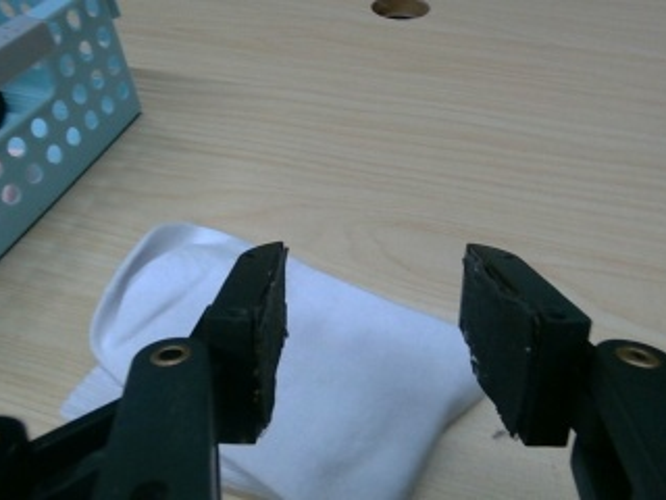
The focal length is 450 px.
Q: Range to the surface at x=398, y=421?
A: ~158 millimeters
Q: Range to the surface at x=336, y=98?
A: ~294 millimeters
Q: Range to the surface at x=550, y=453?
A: ~153 millimeters
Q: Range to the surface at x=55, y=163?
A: ~225 millimeters
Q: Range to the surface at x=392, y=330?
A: ~181 millimeters
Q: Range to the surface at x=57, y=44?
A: ~208 millimeters
